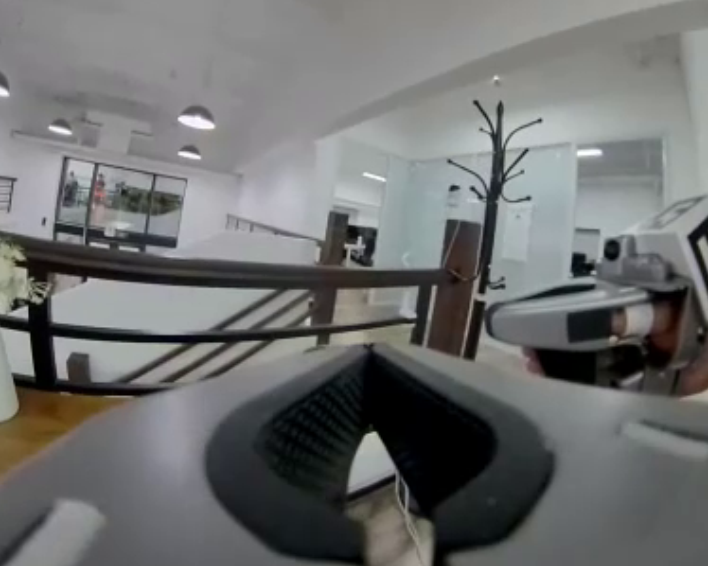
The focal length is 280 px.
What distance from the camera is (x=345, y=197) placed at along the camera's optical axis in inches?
160.17

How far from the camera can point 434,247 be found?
390.8cm

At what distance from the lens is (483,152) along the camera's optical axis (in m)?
3.162

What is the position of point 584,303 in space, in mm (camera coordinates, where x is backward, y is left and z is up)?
(-153, -142, -20)

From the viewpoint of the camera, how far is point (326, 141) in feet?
10.946

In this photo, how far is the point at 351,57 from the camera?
2.110m

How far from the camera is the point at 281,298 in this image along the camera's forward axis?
253.5 cm

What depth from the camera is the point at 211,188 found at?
21.100 ft

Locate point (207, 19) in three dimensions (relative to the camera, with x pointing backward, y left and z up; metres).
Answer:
(-2.341, 1.920, 3.139)

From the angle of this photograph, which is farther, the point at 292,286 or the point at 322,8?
the point at 322,8

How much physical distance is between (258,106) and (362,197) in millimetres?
2625

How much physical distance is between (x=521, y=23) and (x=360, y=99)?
1402 mm

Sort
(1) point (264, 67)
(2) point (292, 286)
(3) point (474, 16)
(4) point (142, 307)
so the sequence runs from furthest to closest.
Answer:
(1) point (264, 67)
(4) point (142, 307)
(3) point (474, 16)
(2) point (292, 286)

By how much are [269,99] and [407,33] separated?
331.2 cm

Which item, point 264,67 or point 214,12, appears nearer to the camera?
point 214,12

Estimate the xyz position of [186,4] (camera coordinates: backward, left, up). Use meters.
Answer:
(-2.046, 2.085, 3.128)

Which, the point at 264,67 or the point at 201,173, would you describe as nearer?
the point at 264,67

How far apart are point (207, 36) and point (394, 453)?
4621 mm

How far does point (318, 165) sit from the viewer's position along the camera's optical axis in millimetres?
3361

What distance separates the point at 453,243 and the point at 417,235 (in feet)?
9.279

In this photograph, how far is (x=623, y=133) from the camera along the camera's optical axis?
1.875 meters

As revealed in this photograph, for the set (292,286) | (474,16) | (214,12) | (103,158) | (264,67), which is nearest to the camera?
(292,286)

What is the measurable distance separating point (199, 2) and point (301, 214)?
2979mm
